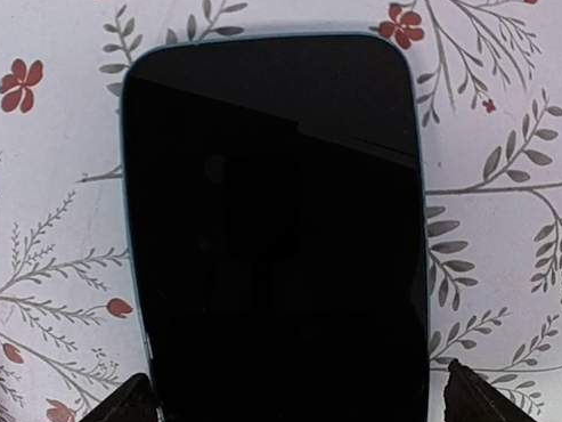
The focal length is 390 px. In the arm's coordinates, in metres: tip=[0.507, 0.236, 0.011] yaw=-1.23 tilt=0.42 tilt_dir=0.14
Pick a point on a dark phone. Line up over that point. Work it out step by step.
Dark phone: pixel (273, 161)
Going straight down, the gripper lands at: (300, 394)
Gap right in the image ≈ -0.005 m
Gap up in the image ≈ 0.061 m
Image right, in the arm's axes = (cos(yaw), sin(yaw)) = (cos(-1.23), sin(-1.23)) = (0.334, -0.942)
Image up, in the arm's axes = (-sin(yaw), cos(yaw)) = (0.942, 0.334)
Move = gap right × image right + gap up × image up = -0.005 × (0.334, -0.942) + 0.061 × (0.942, 0.334) = (0.056, 0.025) m
Target = tip + move = (0.507, 0.236) + (0.056, 0.025) = (0.563, 0.261) m
Length of the move = √(0.056² + 0.025²) = 0.061 m
Lined up before the move (within 0.02 m)? 0.061 ≥ 0.02, so no
